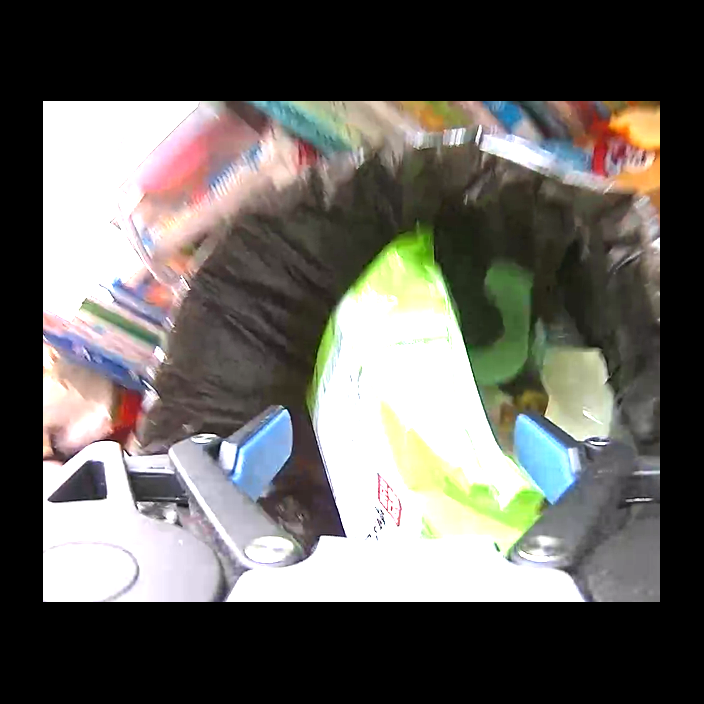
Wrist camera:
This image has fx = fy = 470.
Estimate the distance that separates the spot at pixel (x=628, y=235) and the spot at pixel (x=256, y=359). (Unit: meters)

about 0.239 m

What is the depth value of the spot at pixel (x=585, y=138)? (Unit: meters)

about 0.302 m

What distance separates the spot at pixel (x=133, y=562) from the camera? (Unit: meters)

about 0.055 m

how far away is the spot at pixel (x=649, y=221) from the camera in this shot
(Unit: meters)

about 0.120 m

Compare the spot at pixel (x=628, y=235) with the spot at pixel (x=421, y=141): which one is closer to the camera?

the spot at pixel (x=628, y=235)

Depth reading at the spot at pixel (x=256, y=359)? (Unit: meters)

about 0.309 m

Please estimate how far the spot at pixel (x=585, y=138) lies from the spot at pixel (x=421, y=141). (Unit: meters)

about 0.203 m

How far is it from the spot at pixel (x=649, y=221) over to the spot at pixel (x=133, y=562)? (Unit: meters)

about 0.156 m

